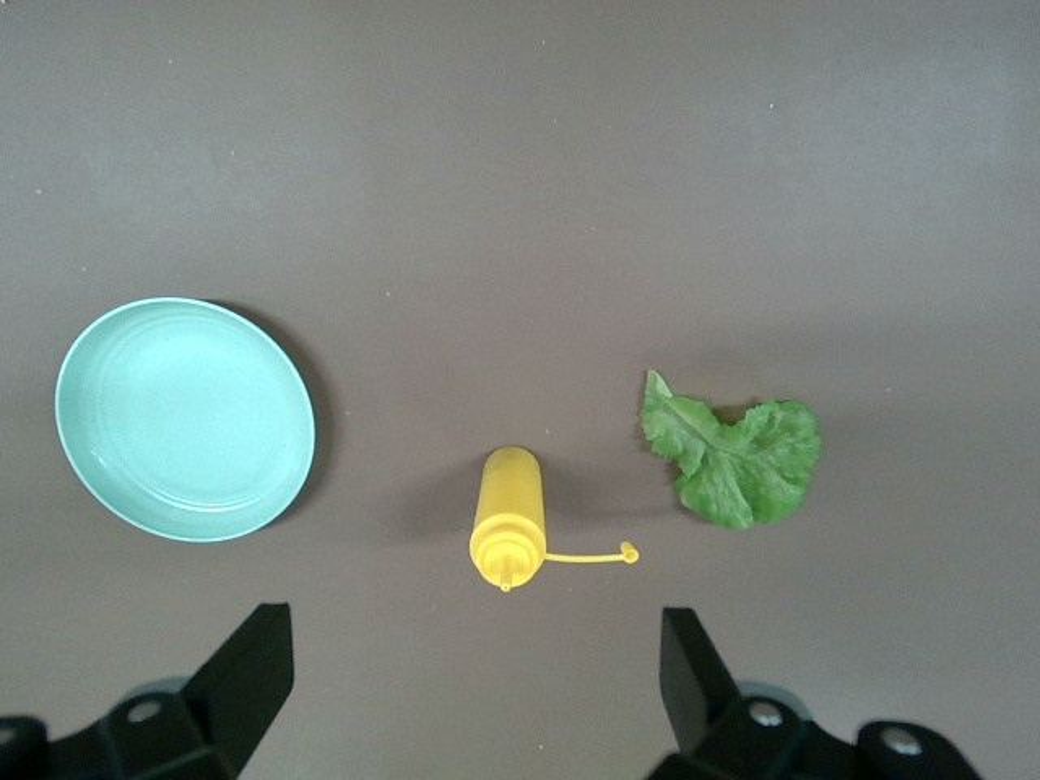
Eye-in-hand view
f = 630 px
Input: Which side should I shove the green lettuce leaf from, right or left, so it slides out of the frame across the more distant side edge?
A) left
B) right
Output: B
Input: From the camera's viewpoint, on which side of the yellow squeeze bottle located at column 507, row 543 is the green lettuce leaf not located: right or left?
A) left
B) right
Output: A
